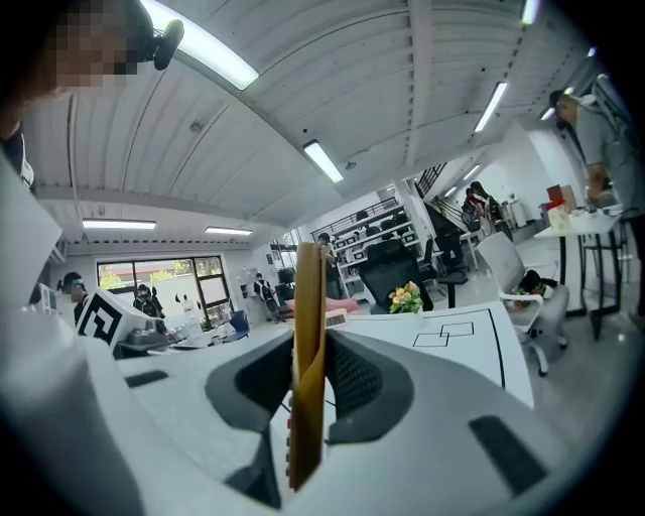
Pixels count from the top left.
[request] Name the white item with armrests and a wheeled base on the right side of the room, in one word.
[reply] chair
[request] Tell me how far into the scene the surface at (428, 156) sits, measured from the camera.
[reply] 2.86 meters from the camera.
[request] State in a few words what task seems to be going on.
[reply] gripping a thin yellowish-brown object
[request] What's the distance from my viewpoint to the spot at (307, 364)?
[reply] Its depth is about 0.08 meters.
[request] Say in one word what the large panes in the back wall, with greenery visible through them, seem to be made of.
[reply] glass
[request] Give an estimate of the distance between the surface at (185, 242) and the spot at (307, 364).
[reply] ~4.82 meters
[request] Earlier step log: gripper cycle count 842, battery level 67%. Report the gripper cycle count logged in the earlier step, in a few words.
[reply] 842 cycles
